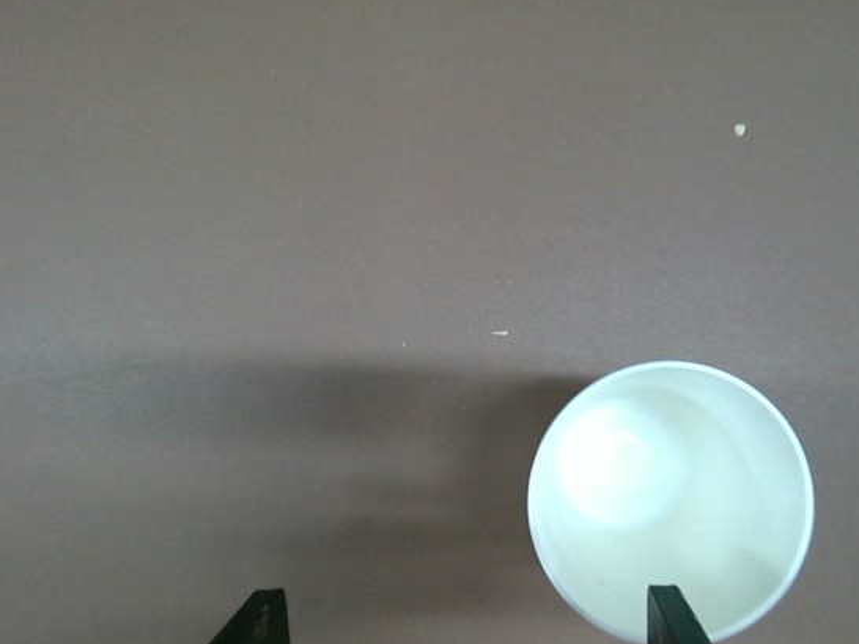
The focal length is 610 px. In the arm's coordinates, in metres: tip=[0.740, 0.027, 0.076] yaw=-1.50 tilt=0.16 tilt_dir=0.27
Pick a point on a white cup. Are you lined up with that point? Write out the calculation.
White cup: pixel (672, 474)
Spot straight below the gripper: (484, 532)
Offset right in the picture: about 0.073 m
Offset up in the picture: about 0.022 m
Picture right, in the arm's axes = (cos(yaw), sin(yaw)) = (cos(-1.50), sin(-1.50)) = (0.071, -0.997)
Picture up, in the arm's axes = (-sin(yaw), cos(yaw)) = (0.997, 0.071)
Move = offset right * picture right + offset up * picture up = 0.073 * (0.071, -0.997) + 0.022 * (0.997, 0.071) = (0.027, -0.071) m
Goal = tip + move = (0.740, 0.027) + (0.027, -0.071) = (0.767, -0.044) m
Length of the move = sqrt(0.027^2 + (-0.071)^2) = 0.076 m
Lined up (within 0.02 m)? 0.076 >= 0.02, so no
